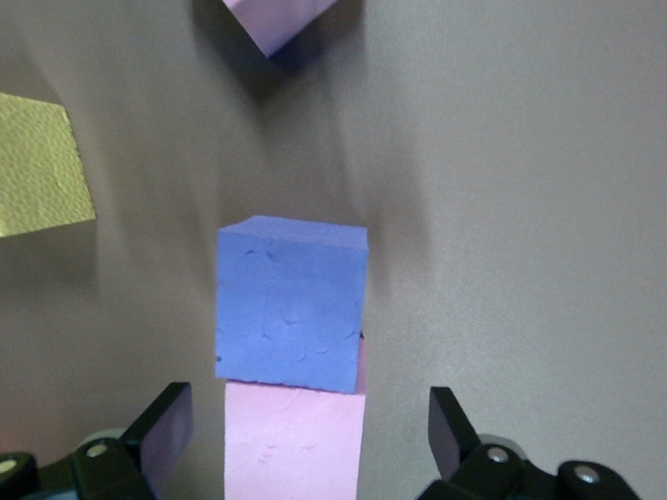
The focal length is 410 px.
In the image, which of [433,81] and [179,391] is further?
[433,81]

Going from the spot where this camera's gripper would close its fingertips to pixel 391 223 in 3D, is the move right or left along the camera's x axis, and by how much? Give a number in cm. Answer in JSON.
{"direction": "right", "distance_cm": 3.8}

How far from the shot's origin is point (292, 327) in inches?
6.24

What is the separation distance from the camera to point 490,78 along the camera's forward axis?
0.19 meters

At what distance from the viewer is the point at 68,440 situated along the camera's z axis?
248 mm

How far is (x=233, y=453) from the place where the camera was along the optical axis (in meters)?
0.17

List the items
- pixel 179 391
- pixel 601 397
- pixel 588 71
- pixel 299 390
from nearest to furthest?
1. pixel 179 391
2. pixel 299 390
3. pixel 588 71
4. pixel 601 397

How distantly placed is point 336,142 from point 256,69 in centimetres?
5.2

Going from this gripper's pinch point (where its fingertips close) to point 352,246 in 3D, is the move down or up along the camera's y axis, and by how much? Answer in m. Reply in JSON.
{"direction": "up", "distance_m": 0.065}

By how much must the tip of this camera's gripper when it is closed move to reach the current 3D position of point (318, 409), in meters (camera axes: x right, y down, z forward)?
(0.003, 0.002, 0.001)

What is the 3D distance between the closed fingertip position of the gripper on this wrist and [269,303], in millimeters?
46

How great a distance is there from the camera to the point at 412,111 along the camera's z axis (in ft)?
0.64

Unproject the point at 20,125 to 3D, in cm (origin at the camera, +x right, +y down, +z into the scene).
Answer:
(-13.9, -5.7, 17.6)

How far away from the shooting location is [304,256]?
0.15 metres

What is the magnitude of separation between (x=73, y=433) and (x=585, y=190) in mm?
323

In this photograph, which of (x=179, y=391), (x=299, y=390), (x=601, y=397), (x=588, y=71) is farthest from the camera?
(x=601, y=397)

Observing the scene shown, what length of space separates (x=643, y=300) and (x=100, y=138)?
0.967 feet

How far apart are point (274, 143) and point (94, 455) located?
15.1 centimetres

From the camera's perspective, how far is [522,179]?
0.20 m

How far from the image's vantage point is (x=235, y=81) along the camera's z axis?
0.650 feet

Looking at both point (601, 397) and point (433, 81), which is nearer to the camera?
point (433, 81)

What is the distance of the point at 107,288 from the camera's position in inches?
8.86

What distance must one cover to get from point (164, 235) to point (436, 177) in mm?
146

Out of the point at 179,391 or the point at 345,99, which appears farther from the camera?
the point at 345,99

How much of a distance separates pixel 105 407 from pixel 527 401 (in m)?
0.25

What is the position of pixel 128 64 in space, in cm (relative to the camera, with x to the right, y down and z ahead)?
(-10.4, -9.5, 19.9)

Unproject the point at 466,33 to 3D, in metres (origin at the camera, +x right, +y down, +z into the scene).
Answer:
(0.061, -0.103, 0.187)
